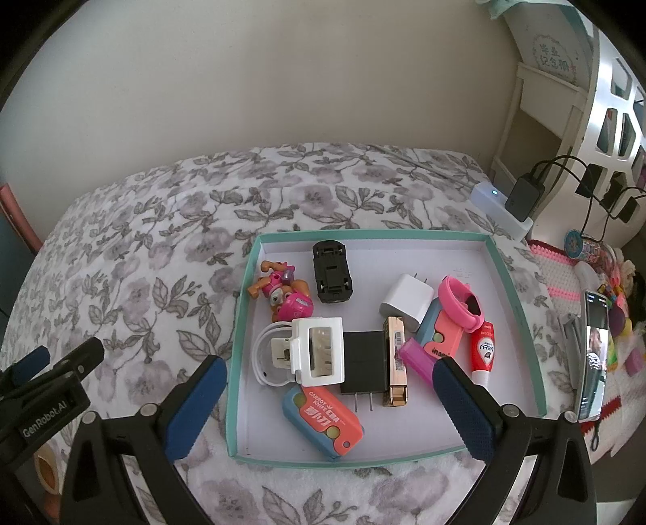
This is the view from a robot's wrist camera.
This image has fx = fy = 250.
Operator: Could you estimate how far the spot located at x=416, y=360 is from the camera? No need to be exact. Say it as you would aloud.
Robot: nineteen centimetres
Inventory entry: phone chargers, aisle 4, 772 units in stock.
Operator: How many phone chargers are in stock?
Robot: There are 772 units in stock.
Operator: What distance separates the blue-orange box cutter located at x=323, y=420 from the camera? No need to be exact. Say it as you would aloud.
Robot: eighteen centimetres
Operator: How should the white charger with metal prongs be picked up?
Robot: By its body, not the prongs.
Operator: Camera-wise, the pink toy pup located at x=285, y=293 or the black plug located at x=361, y=364, which is closer?
Robot: the black plug
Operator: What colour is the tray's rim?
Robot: The tray's rim is teal green.
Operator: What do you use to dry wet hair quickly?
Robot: A hair dryer.
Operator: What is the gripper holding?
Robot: The gripper isn't holding anything.
